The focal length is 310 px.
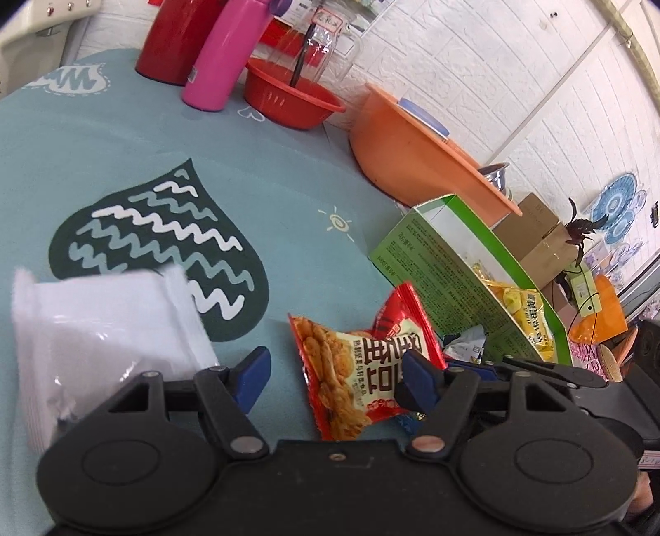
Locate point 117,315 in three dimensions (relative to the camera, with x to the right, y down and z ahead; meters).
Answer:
(-0.112, 0.016, 0.126)

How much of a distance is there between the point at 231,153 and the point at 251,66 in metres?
0.180

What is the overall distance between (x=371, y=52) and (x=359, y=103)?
110mm

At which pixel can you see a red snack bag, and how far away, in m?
(363, 367), 0.151 m

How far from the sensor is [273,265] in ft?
0.709

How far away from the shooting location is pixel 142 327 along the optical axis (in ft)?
0.430

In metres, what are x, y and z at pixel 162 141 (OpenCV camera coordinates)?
(-0.165, -0.133, 0.232)

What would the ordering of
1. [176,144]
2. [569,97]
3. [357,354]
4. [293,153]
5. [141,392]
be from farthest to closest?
[569,97] > [293,153] > [176,144] > [357,354] > [141,392]

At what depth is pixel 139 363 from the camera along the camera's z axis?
0.394ft

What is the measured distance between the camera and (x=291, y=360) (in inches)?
6.87

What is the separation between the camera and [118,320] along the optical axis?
0.125m

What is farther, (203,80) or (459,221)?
(459,221)

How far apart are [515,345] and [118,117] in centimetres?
43.8

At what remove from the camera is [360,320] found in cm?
23.2

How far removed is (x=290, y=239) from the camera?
0.805ft

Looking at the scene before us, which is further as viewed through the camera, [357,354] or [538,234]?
[538,234]

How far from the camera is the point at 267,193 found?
0.270 m

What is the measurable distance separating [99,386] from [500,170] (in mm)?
545

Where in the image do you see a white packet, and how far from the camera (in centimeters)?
(103, 330), 11.7 centimeters
